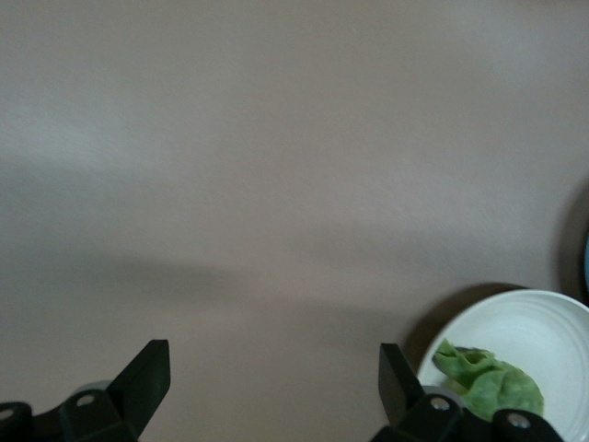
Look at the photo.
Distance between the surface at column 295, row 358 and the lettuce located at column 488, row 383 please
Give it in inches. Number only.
6.6

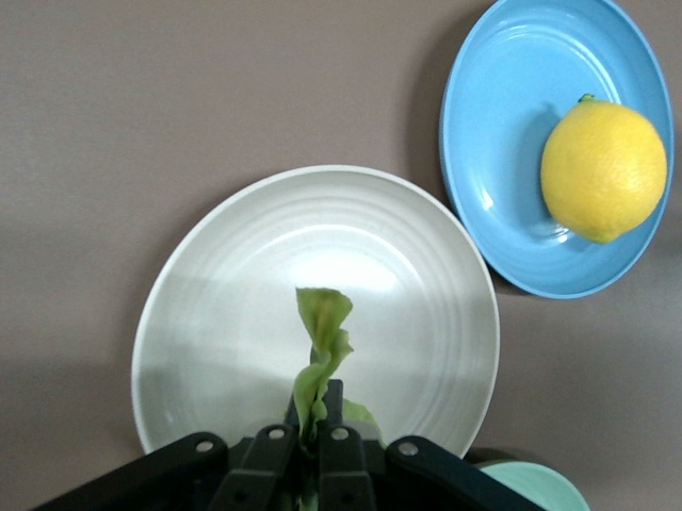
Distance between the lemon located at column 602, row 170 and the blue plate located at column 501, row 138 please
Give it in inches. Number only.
2.4

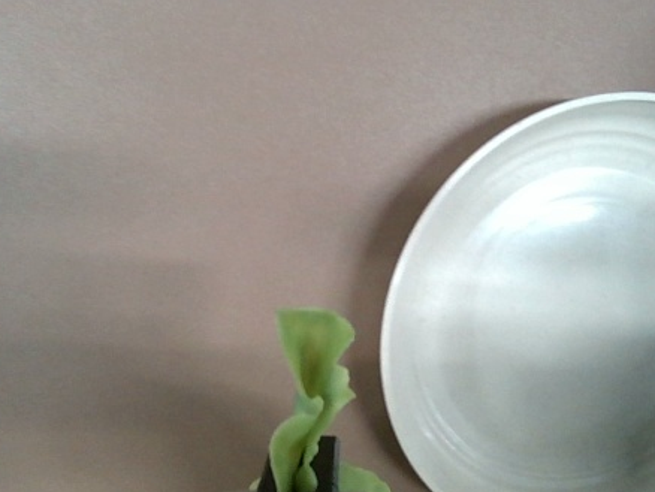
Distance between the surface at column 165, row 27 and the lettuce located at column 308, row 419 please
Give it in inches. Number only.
6.3

